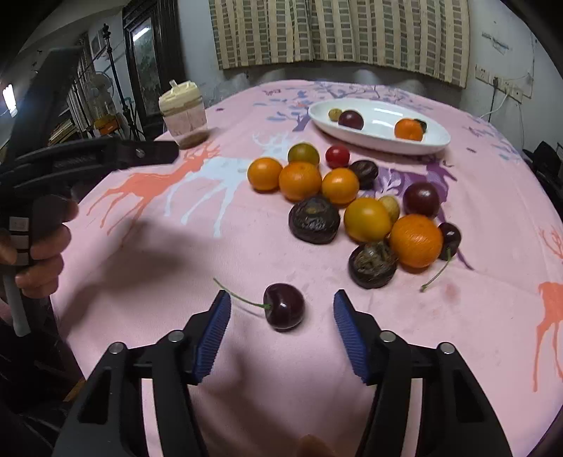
Input: The white dish seen at (380, 116) would vanish from the frame earliest under a pan in which direction, right or left?
Output: left
Input: The white dish seen at (380, 116) lands on which side, left or right, if the image is flipped top-to-bottom?
Output: right
